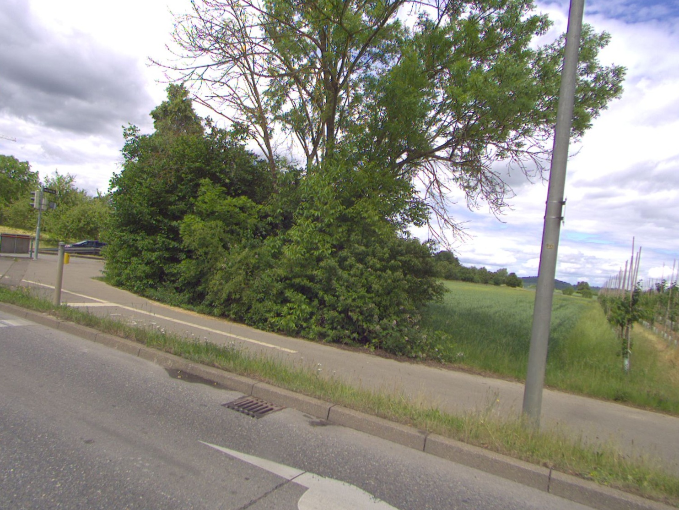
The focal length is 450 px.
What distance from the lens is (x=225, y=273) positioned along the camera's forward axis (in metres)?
11.8

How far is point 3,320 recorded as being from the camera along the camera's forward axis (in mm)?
7098

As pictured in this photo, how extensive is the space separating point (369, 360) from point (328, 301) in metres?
2.04

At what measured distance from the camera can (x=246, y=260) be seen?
11980mm

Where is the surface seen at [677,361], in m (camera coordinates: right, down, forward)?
(13.93, 4.25, 19.62)

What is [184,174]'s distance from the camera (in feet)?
48.6

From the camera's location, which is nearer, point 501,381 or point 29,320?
point 29,320

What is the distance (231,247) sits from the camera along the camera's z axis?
39.8 feet

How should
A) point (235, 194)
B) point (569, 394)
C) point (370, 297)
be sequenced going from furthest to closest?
point (235, 194)
point (370, 297)
point (569, 394)

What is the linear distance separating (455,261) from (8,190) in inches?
2457

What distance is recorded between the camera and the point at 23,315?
745cm

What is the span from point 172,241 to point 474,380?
9.77m

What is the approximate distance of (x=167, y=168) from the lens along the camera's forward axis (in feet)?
49.3

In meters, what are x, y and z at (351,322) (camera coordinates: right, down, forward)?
(0.28, 1.66, 11.53)

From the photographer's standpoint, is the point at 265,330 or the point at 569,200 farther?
the point at 265,330

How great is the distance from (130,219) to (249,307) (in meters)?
6.24

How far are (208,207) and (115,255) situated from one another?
516cm

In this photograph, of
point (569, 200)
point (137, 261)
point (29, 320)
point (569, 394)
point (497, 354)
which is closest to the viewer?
point (569, 200)

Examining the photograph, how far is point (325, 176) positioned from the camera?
12740mm

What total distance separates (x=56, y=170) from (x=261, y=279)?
48809mm

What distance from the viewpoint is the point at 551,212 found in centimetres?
513

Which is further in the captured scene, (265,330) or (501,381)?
(265,330)

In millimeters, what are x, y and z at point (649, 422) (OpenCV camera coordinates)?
(5519, 2878, 8393)
